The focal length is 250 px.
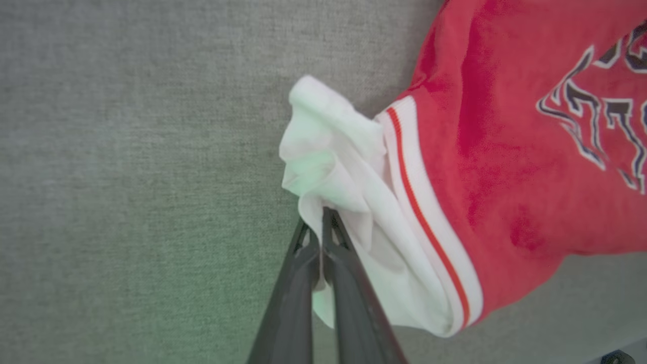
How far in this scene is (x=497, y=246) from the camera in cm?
11.3

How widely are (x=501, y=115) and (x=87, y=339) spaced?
7.99 inches

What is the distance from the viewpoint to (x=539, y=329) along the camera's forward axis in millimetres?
142

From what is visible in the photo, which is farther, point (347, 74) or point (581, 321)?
point (581, 321)

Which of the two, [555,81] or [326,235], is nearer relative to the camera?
[326,235]

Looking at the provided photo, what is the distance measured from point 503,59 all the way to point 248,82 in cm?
11.5

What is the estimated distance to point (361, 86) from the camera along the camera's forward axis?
10.6 centimetres

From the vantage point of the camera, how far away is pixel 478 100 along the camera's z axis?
4.43 inches

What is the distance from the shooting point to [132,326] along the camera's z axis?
0.097 m

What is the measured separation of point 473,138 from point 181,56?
0.129 meters

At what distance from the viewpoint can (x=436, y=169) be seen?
0.101 meters

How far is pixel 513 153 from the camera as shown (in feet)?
0.379

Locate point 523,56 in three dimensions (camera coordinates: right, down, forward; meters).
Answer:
(0.095, -0.056, 0.113)

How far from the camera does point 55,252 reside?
0.289 feet

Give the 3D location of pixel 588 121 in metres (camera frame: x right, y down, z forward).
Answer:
(0.143, -0.028, 0.125)

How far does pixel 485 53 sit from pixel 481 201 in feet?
0.223

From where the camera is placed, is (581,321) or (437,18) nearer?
(437,18)
